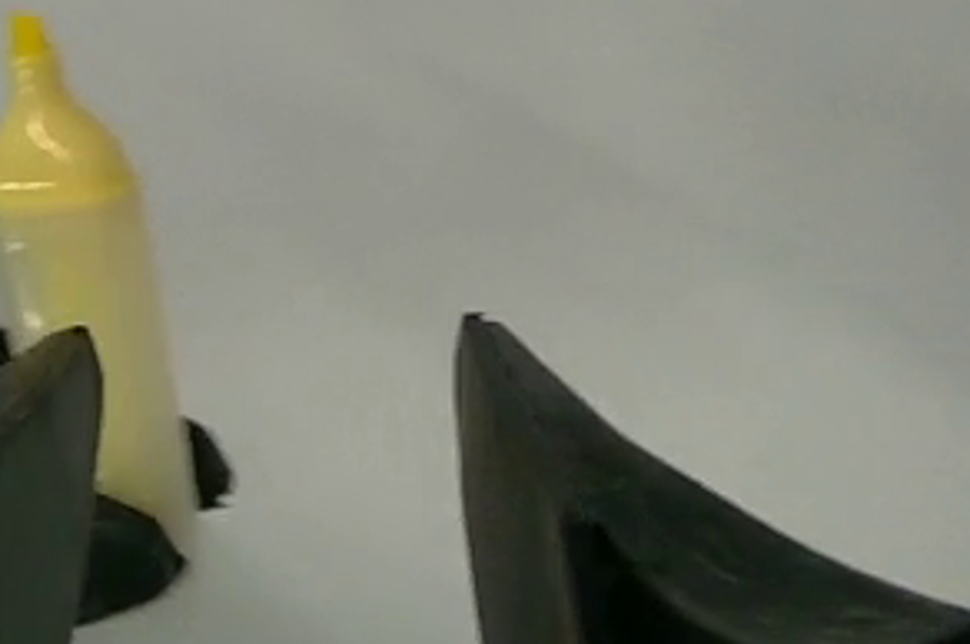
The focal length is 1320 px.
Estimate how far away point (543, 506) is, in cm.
9.3
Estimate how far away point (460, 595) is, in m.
0.386
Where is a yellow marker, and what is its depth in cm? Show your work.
Position in the image: (61, 184)
Edges: (3, 302), (153, 272)
Size in the image = √((153 - 3)² + (302 - 272)²) = 153 px
Actual size ≈ 2.2 cm
Distance = focal length · actual size / size in the image = 1320 · 2.2 / 153 = 19.0 cm
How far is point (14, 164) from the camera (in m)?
0.182
